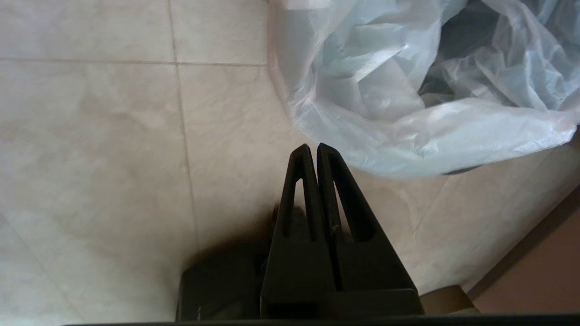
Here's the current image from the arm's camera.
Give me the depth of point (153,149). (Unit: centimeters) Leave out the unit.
47.9

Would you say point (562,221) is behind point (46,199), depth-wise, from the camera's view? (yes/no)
yes

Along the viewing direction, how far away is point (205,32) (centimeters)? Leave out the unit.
38.4

